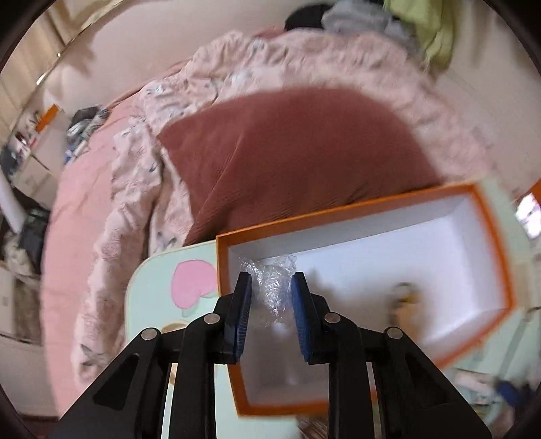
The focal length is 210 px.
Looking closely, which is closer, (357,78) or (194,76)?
(357,78)

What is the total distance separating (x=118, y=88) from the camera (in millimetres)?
743

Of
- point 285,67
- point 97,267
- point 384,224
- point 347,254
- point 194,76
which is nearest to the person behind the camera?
point 384,224

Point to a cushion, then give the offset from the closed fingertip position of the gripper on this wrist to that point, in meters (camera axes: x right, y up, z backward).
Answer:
(298,155), offset (0.026, 0.099, -0.049)

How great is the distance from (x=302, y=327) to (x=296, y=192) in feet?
0.432

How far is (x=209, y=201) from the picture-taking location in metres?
0.199

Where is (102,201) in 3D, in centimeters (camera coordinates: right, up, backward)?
(-53.2, 8.0, -50.5)

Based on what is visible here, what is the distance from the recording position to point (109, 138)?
2.204 feet

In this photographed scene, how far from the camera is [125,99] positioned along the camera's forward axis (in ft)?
2.575

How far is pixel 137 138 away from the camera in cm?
41.3

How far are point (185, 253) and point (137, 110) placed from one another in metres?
0.635

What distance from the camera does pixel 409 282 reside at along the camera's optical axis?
159 millimetres

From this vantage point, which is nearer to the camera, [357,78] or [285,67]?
[285,67]

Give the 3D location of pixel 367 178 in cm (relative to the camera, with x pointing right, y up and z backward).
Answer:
(9.3, 4.5, -17.8)

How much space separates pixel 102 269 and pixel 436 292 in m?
0.444

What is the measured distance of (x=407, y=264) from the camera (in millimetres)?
166

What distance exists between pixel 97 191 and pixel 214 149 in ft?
2.055

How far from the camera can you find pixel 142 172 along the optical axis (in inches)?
15.07

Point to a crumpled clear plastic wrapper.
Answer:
(275,284)
